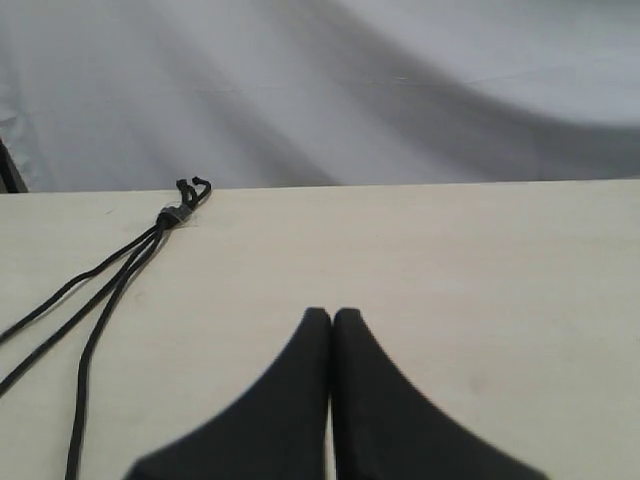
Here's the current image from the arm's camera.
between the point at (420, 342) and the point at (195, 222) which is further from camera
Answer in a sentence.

The point at (195, 222) is farther.

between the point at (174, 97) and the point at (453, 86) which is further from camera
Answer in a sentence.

The point at (174, 97) is farther.

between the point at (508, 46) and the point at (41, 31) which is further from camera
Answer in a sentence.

The point at (41, 31) is farther.

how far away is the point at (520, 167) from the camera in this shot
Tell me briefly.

Maybe 1001mm.

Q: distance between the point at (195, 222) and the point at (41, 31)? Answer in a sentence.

I get 720mm.

